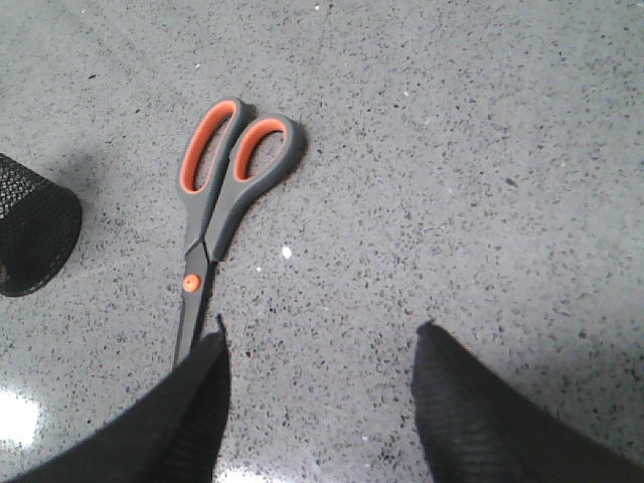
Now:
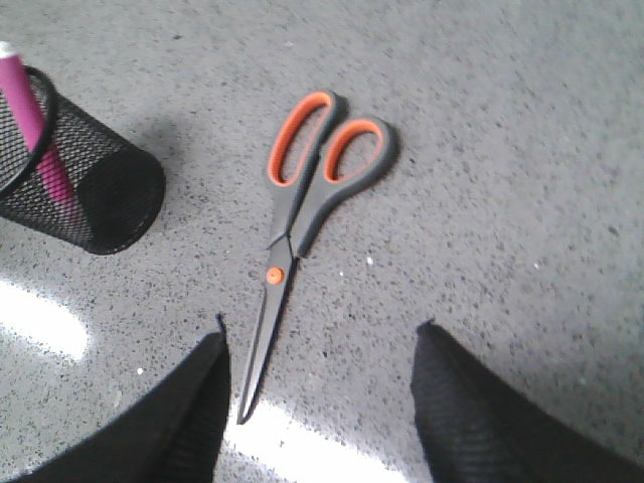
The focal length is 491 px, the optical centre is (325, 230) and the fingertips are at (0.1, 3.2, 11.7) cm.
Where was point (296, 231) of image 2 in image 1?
[210, 235]
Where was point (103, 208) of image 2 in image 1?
[20, 248]
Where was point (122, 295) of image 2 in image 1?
[40, 333]
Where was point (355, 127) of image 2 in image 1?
[261, 127]
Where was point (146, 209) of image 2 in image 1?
[62, 242]
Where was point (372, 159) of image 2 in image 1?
[279, 153]
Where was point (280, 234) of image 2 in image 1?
[194, 241]
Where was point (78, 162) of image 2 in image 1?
out of view
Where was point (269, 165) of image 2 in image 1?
[181, 176]
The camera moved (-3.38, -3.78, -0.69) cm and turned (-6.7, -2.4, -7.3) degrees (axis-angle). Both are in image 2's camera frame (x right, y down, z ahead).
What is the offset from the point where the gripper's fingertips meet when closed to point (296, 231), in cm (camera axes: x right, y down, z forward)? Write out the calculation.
In image 1: (210, 235)
Lens distortion: small
Corrected for the turn = (210, 235) rotated by (6.7, 2.4, 7.3) degrees = (235, 164)
Disparity in y = 164 - 231 = -67 px
Pixels from centre = 164 - 230 = -66 px
Depth = (focal length · move down - pixels from centre · move ahead) / disparity = (491 · (-3.78) - (-66) · (-0.69)) / (-67) = (-1855.98 - 45.54) / (-67) = -1901.52 / (-67) = 28.4 cm
Right of the camera = (x - centre x) · depth / focal length = (296 - 325) · 28.4 / 491 = -1.7 cm
Down from the camera = (y - centre y) · depth / focal length = (231 - 230) · 28.4 / 491 = 0.1 cm
From the fingertips = (right, down, depth) - fingertips = (-1.7, 0.1, 28.4) - (0.1, 3.2, 11.7) = (-1.8, -3.1, 16.7) cm
Between the fingers? no
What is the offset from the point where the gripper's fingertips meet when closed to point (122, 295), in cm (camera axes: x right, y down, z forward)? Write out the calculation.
In image 1: (40, 333)
Lens distortion: small
Corrected for the turn = (40, 333) rotated by (6.7, 2.4, 7.3) degrees = (64, 239)
Disparity in x = 64 - 122 = -58 px
Pixels from centre = 64 - 325 = -261 px
Depth = (focal length · move right - pixels from centre · move ahead) / disparity = (491 · (-3.38) - (-261) · (-0.69)) / (-58) = (-1659.58 - 180.09) / (-58) = -1839.67 / (-58) = 31.7 cm
Right of the camera = (x - centre x) · depth / focal length = (122 - 325) · 31.7 / 491 = -13.1 cm
Down from the camera = (y - centre y) · depth / focal length = (295 - 230) · 31.7 / 491 = 4.2 cm
From the fingertips = (right, down, depth) - fingertips = (-13.1, 4.2, 31.7) - (0.1, 3.2, 11.7) = (-13.2, 1.0, 20.0) cm
Between the fingers? no
